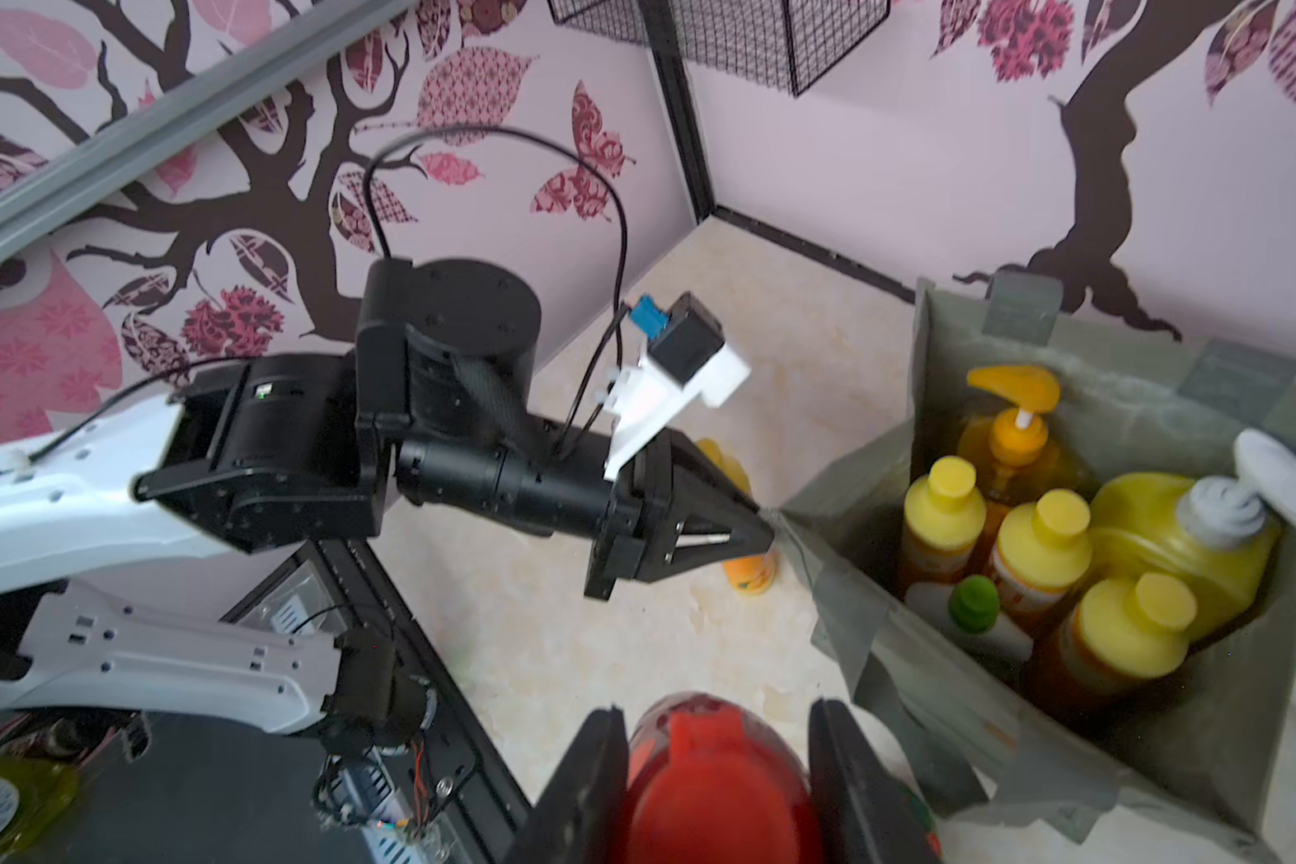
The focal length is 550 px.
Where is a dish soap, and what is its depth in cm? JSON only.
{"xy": [1198, 529], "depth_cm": 32.1}
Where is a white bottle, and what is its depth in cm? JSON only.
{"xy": [956, 608], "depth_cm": 38.0}
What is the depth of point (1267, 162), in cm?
45.2
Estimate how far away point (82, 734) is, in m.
0.631
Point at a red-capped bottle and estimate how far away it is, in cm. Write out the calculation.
Pixel: (720, 842)
Opposite edges: (620, 814), (814, 814)
Size in pixels = 814 - 620 = 194 px
Real size ≈ 2.5 cm
Depth = focal length * real size / size in pixels = 550 * 2.5 / 194 = 7.1 cm
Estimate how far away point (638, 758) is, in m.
0.086
